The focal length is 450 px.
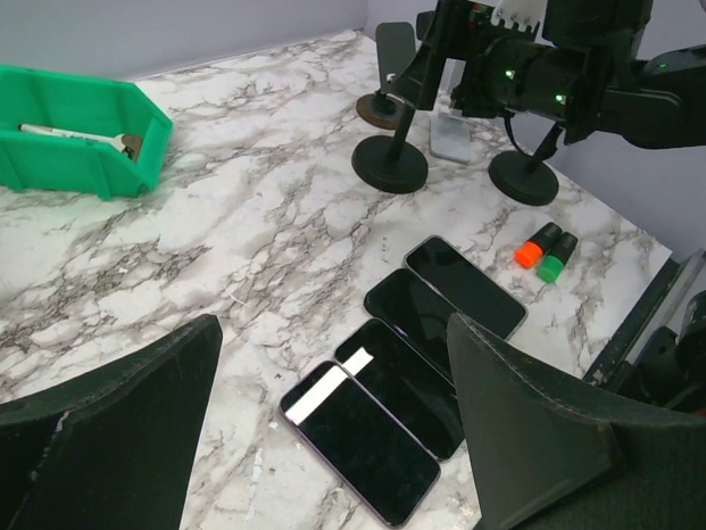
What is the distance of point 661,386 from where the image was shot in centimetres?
46.2

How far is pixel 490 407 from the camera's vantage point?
10.3 cm

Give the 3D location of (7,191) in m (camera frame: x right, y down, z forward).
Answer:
(-0.377, -0.080, 0.482)

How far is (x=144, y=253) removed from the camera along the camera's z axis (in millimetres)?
471

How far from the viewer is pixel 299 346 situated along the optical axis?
44.3 centimetres

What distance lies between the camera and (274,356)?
430 millimetres

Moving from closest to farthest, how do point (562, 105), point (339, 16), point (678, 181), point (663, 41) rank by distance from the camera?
point (562, 105) < point (663, 41) < point (678, 181) < point (339, 16)

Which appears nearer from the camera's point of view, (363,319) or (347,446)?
(347,446)

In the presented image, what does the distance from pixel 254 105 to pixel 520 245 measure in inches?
17.33

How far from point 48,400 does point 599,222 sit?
744 mm

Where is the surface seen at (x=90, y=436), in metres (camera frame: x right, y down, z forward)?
(-0.045, 0.029, 0.076)

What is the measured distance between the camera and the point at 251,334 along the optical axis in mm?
439

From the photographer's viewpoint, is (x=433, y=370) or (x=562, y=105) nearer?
(x=562, y=105)

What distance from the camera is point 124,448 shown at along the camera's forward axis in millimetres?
87

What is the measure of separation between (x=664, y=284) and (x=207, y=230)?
0.62 metres

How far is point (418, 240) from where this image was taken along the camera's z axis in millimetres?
570

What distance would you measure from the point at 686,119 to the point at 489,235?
11.78 inches

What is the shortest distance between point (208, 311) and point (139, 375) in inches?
14.40

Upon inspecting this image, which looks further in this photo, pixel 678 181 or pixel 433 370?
pixel 678 181

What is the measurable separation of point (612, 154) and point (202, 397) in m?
0.77

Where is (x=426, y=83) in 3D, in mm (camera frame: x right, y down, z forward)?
(72, -176, 432)

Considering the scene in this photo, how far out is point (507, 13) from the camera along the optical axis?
0.41 meters

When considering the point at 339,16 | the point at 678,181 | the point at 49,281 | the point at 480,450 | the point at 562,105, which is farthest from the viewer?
the point at 339,16
